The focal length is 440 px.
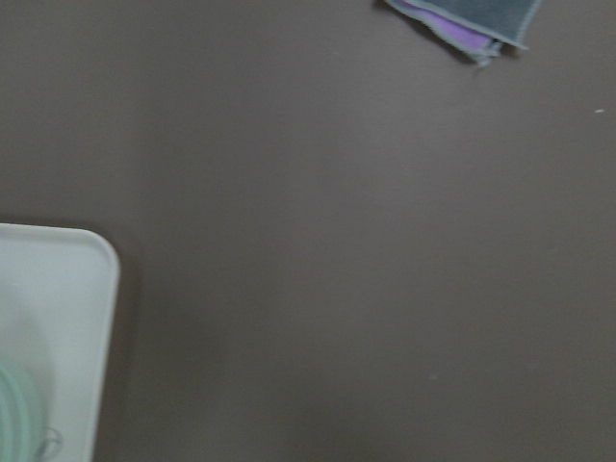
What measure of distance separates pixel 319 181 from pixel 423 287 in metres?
0.120

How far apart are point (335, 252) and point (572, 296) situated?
7.48 inches

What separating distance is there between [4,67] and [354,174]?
31.5cm

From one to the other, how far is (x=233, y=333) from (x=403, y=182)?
0.601 feet

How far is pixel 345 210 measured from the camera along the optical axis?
1.188 ft

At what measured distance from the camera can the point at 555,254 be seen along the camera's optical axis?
1.165 feet

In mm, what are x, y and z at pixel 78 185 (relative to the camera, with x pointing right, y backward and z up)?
(-191, -368, 37)

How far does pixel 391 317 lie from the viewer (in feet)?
1.155

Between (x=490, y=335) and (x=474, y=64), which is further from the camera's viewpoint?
(x=474, y=64)

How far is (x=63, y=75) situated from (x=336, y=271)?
0.286 m

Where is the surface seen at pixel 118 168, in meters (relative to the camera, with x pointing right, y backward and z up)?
(-0.158, -0.369, 0.050)

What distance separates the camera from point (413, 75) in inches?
14.72

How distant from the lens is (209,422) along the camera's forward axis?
0.345 metres

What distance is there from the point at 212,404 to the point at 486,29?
37.7 centimetres

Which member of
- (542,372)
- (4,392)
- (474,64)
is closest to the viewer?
(4,392)

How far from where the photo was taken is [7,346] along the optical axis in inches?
13.85

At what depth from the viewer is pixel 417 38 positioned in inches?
14.86

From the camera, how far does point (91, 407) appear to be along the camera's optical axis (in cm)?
34.5

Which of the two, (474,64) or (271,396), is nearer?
(271,396)

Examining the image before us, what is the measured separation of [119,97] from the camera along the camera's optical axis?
376 mm

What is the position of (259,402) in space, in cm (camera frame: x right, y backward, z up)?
(-3.9, -34.6, -13.5)

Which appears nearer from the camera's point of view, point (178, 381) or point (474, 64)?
point (178, 381)

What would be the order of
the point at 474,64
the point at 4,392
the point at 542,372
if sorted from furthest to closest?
the point at 474,64 → the point at 542,372 → the point at 4,392
